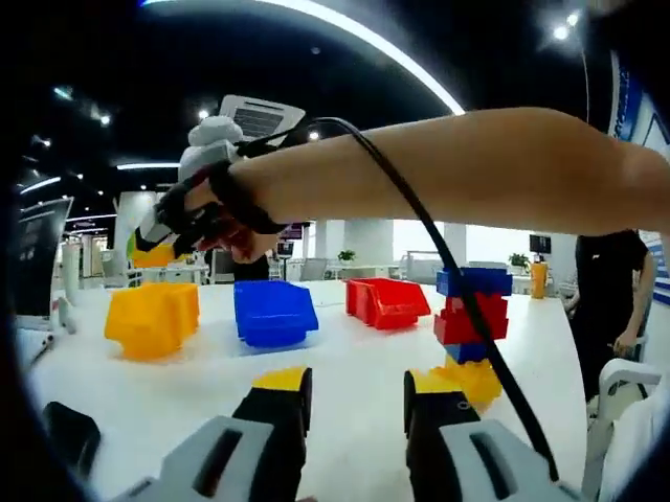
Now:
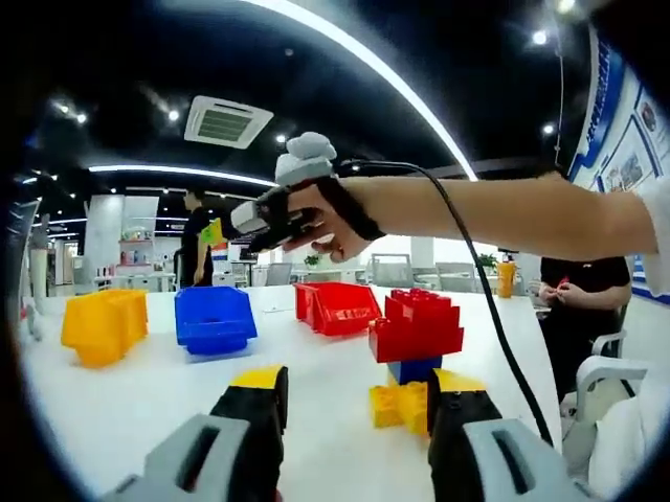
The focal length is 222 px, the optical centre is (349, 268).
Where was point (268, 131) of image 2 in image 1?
[301, 128]
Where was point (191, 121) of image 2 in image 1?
hidden
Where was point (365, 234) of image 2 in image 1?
moved
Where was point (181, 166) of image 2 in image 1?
hidden
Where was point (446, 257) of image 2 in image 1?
[478, 256]
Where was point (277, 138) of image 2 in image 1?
[311, 135]
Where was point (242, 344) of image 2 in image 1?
[301, 337]
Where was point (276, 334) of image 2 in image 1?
[329, 327]
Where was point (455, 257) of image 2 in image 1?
[487, 256]
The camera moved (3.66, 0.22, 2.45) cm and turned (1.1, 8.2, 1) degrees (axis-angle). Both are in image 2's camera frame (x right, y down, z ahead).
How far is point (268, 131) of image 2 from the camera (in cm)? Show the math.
Match in image 1: (301, 128)
Lens distortion: too large to triangulate
Depth ≈ 253.5 cm
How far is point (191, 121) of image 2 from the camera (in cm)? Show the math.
Match in image 1: hidden, so can't triangulate
Depth ≈ 153.1 cm
